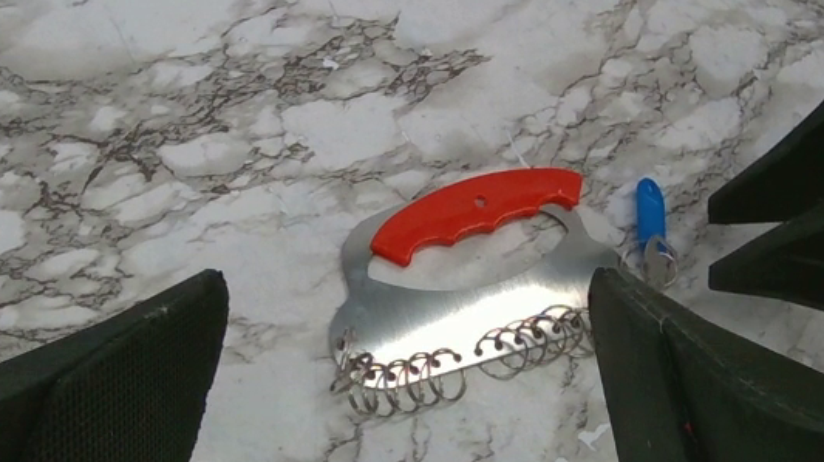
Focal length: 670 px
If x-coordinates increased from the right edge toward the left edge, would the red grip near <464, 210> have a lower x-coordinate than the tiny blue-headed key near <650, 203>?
no
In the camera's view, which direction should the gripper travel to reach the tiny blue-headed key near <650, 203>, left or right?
right
